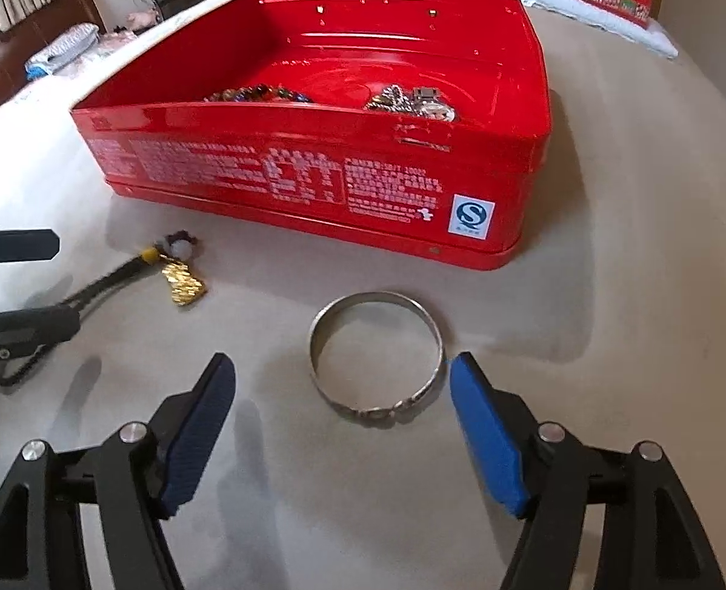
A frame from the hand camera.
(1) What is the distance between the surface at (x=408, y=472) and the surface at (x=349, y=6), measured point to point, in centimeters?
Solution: Somewhere around 33.7 centimeters.
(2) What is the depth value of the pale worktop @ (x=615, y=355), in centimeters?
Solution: Roughly 12.7 centimeters.
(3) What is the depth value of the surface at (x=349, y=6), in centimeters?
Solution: The surface at (x=349, y=6) sits about 25.1 centimeters away.
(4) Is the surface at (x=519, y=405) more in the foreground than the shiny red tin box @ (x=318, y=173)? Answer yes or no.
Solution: yes
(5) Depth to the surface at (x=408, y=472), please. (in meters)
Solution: Depth: 0.112 meters.
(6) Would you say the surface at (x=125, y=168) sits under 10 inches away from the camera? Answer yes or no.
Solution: yes
